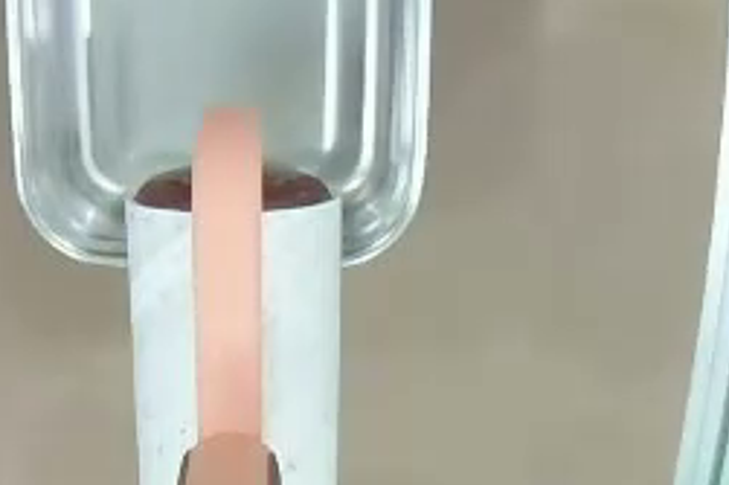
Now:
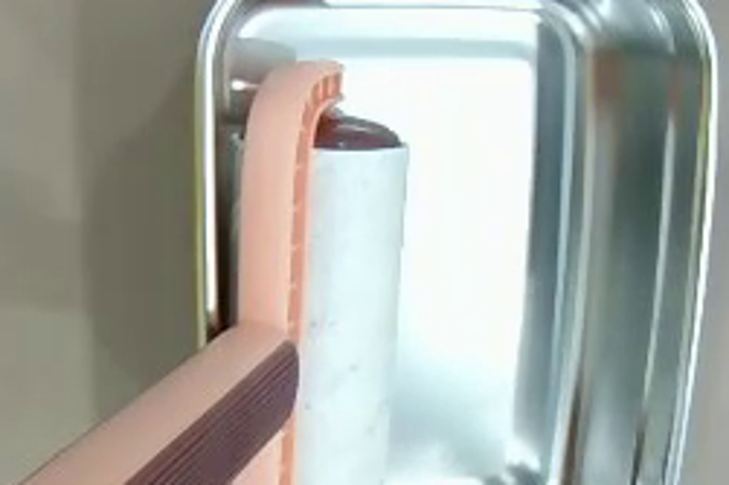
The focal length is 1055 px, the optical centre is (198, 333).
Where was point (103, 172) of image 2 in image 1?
out of view
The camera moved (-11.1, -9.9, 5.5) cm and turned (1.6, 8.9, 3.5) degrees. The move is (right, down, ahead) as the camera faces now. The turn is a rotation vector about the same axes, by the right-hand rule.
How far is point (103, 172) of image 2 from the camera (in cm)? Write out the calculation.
Same point in image 1: out of view, so can't triangulate
Depth ≈ 28.3 cm
